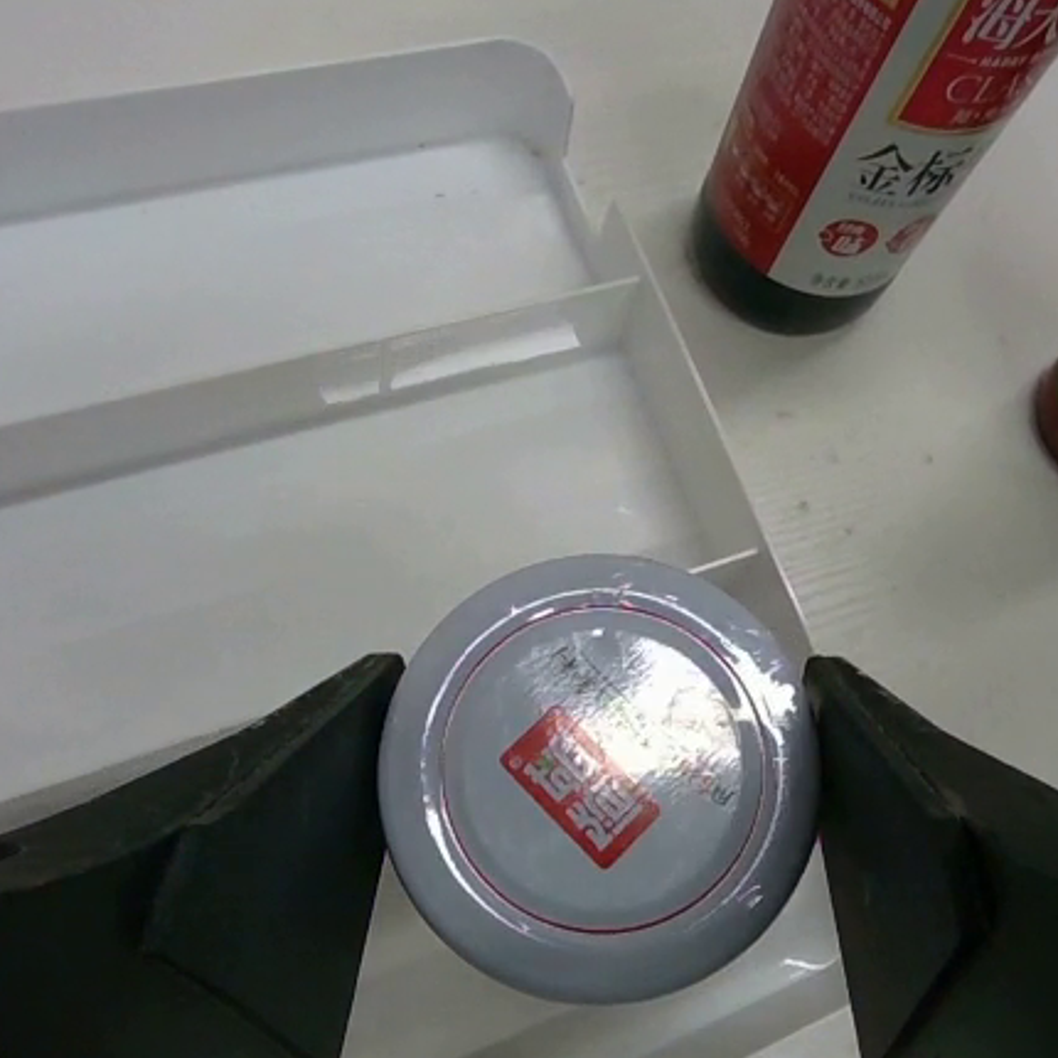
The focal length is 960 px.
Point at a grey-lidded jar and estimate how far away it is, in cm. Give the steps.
Location: (599, 756)
Opposite edges: (599, 557), (599, 1002)
Apparent size = 1002 - 557 = 445 px
True size ≈ 6.0 cm
Distance from the camera = focal length × true size / apparent size = 960 × 6.0 / 445 = 12.9 cm
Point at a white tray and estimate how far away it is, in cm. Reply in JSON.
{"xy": [303, 392], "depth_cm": 24.4}
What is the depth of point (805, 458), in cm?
28.5
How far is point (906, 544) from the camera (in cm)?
28.2
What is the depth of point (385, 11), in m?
0.30
